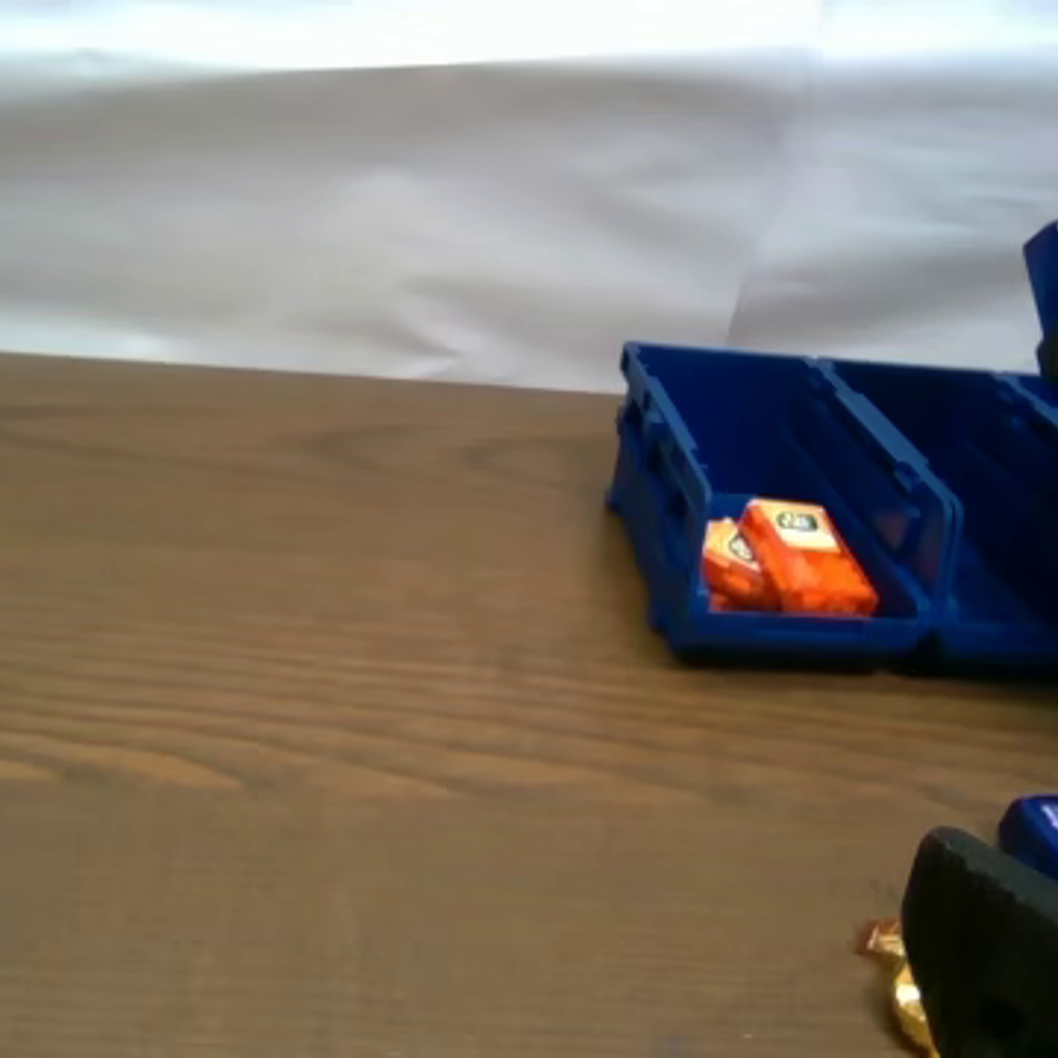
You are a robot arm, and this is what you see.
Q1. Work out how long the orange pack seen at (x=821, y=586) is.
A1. 0.054 metres

